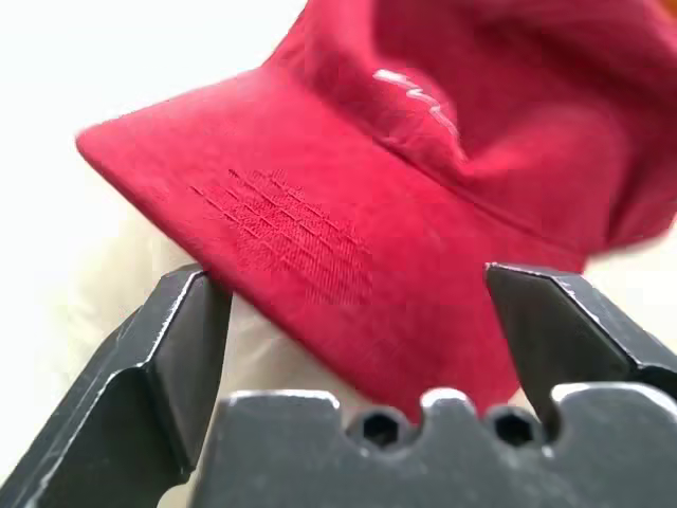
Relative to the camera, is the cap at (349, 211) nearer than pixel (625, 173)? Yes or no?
Yes
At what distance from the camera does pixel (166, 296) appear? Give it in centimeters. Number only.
7.3
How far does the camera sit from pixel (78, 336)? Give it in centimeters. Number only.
12.0
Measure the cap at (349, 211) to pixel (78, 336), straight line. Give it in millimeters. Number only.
86
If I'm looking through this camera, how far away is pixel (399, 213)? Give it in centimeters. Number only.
11.9
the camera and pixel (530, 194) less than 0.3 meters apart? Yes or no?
Yes
